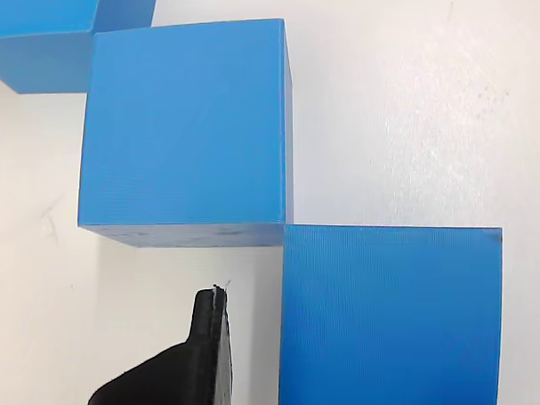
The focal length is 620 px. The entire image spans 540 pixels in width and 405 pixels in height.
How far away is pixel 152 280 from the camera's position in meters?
0.18

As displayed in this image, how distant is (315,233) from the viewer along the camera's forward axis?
5.18 inches

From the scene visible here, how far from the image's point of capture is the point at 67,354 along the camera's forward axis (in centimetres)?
18.3

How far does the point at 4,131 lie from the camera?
0.20m

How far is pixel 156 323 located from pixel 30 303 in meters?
0.04

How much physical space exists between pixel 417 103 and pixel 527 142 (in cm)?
3.9

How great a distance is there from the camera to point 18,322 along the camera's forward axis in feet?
0.61

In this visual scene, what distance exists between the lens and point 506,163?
0.18m

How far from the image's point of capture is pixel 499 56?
0.19 metres

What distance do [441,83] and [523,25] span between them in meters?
0.04

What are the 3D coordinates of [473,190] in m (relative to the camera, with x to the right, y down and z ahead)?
(0.063, -0.004, 0.182)

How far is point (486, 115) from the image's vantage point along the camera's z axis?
0.607 feet

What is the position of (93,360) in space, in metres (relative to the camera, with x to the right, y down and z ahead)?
(-0.056, 0.050, 0.182)

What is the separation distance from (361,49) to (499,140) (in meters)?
0.05

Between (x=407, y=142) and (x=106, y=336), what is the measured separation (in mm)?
112

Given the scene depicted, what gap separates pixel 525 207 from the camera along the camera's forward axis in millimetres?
180

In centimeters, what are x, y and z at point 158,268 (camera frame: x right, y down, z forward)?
(-3.4, 2.0, 18.5)
